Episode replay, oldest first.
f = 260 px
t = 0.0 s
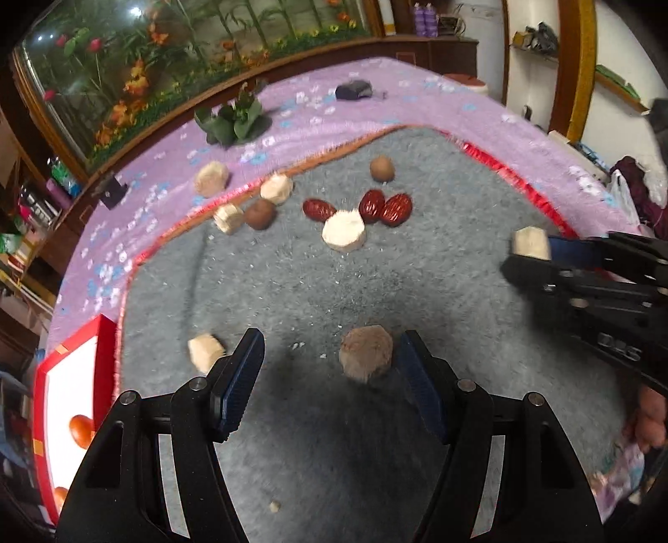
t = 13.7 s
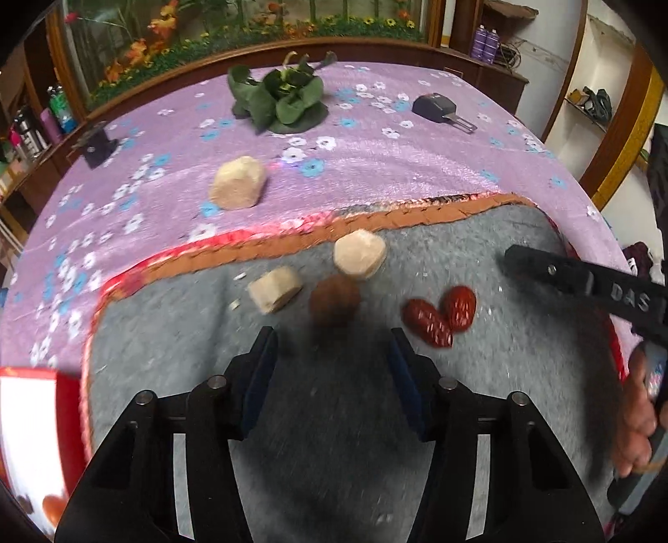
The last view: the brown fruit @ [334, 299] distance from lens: 120 mm
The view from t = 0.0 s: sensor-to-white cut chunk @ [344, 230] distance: 173 mm
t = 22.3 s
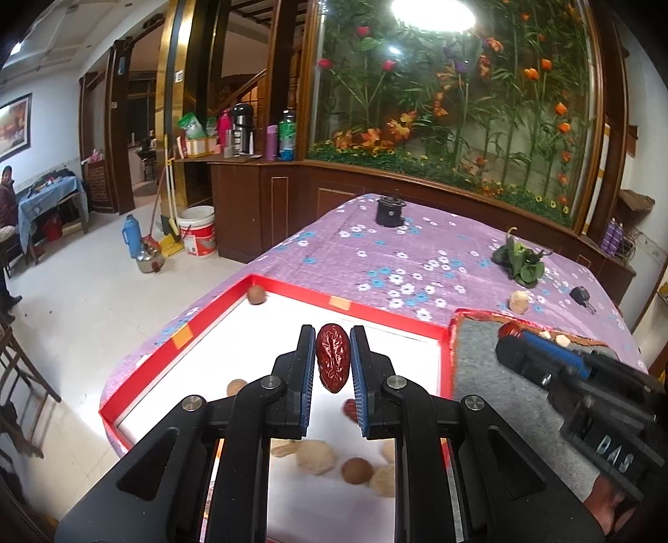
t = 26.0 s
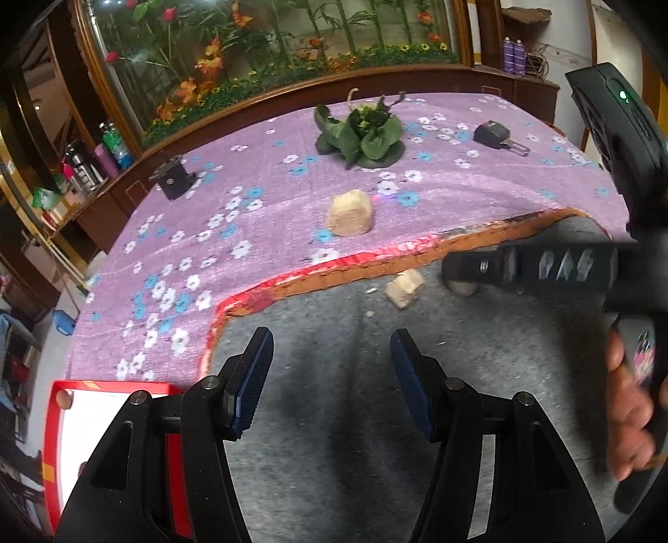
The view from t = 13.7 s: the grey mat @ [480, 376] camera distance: 117 mm
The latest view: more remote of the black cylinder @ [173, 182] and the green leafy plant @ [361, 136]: the black cylinder
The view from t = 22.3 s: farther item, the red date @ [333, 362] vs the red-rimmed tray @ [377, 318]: the red-rimmed tray
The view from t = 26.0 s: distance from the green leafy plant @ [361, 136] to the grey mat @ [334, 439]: 325 mm
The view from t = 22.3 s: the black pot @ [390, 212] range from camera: 577 mm
